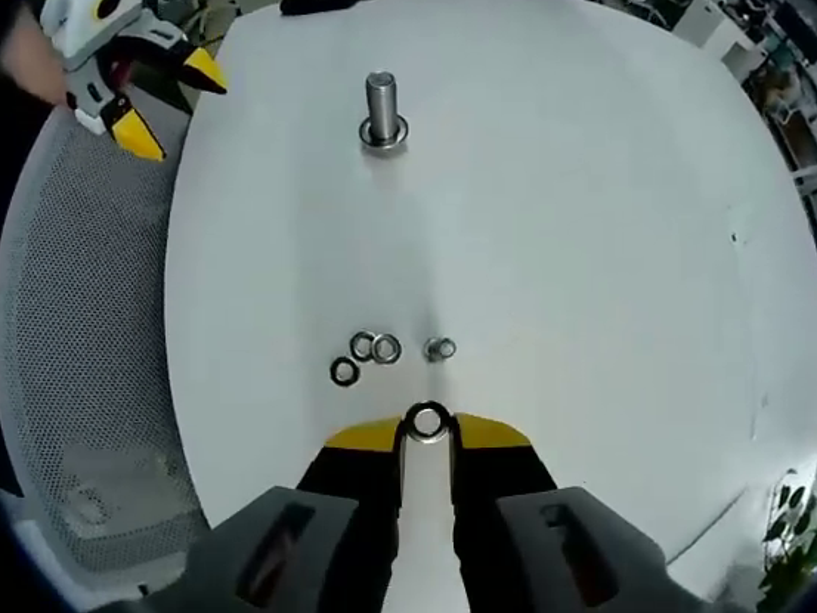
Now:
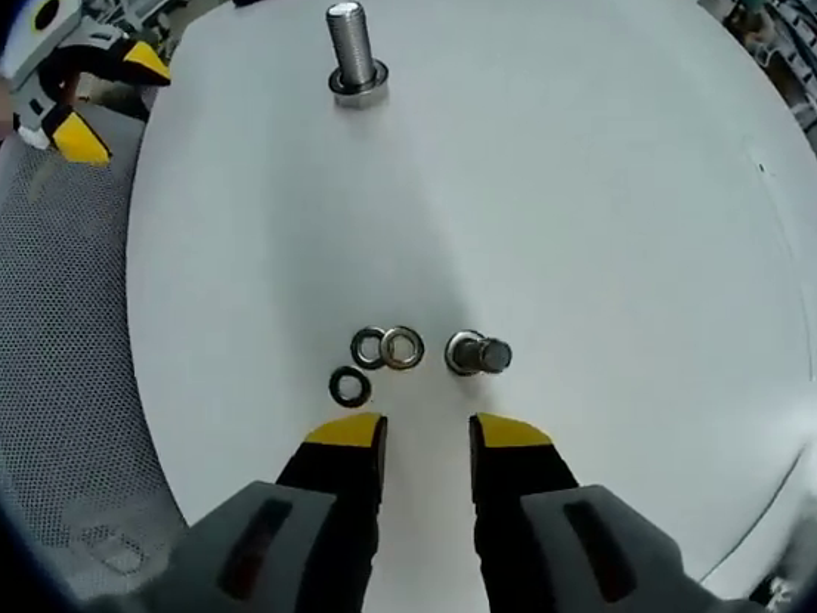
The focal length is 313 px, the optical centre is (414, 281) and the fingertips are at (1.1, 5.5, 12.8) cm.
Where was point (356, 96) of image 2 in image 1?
[380, 148]
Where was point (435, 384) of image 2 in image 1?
[407, 377]
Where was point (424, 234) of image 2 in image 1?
[415, 268]
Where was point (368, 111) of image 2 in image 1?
[388, 161]
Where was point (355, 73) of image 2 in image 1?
[381, 129]
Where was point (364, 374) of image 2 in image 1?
[356, 364]
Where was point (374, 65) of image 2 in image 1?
[398, 123]
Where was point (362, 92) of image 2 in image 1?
[385, 146]
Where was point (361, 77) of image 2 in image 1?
[386, 133]
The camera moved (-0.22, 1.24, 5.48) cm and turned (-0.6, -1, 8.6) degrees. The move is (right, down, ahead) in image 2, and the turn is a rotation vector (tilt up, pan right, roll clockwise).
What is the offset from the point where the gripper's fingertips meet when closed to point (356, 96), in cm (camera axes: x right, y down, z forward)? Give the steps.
In image 1: (380, 148)
Lens distortion: too large to triangulate
Depth by eye ≈ 15.5 cm
Right of the camera ≈ -3.3 cm
Down from the camera ≈ -10.6 cm
From the fingertips = (right, down, depth) − fingertips = (-3.3, -10.6, 15.5) − (1.1, 5.5, 12.8) = (-4.4, -16.1, 2.7) cm
Between the fingers? no
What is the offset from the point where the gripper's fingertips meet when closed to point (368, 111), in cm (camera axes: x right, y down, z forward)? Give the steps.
In image 1: (388, 161)
Lens distortion: too large to triangulate
Depth by eye ≈ 16.9 cm
Right of the camera ≈ -2.8 cm
Down from the camera ≈ -10.3 cm
From the fingertips = (right, down, depth) − fingertips = (-2.8, -10.3, 16.9) − (1.1, 5.5, 12.8) = (-3.9, -15.8, 4.1) cm
Between the fingers? no
